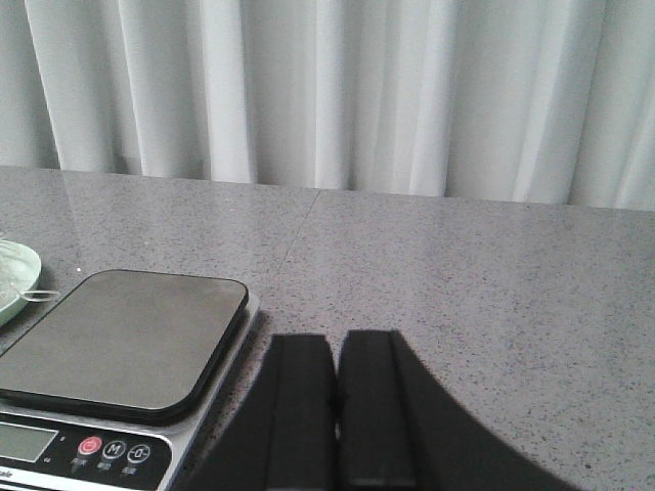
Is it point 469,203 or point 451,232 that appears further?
point 469,203

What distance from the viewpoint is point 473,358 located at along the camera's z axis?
386mm

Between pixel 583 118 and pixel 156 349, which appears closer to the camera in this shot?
pixel 156 349

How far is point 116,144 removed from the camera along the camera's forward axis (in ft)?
2.53

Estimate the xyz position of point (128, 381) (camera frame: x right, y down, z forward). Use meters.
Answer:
(-0.119, 0.089, 0.308)

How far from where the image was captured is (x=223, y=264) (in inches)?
20.11

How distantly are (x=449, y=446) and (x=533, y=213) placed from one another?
618 millimetres

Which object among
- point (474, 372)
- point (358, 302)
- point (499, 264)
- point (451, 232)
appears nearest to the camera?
point (474, 372)

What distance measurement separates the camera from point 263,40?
655mm

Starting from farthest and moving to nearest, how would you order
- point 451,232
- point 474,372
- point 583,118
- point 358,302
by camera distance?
point 583,118 > point 451,232 > point 358,302 > point 474,372

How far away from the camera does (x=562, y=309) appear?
446 millimetres

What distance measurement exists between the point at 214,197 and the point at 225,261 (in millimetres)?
175

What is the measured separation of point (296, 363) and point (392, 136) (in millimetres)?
626

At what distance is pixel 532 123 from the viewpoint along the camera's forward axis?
639 mm

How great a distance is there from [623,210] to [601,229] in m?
0.08

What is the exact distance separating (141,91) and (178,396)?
1.680ft

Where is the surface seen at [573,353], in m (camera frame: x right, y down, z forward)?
(0.193, 0.093, 0.393)

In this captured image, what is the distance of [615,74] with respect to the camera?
618 millimetres

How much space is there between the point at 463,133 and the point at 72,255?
49.7cm

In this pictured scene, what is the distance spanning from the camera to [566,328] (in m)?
0.42

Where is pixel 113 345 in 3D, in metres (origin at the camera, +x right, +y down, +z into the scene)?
(-0.141, 0.074, 0.338)

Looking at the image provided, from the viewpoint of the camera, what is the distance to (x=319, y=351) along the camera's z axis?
0.10 m

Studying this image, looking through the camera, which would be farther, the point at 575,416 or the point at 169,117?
the point at 169,117
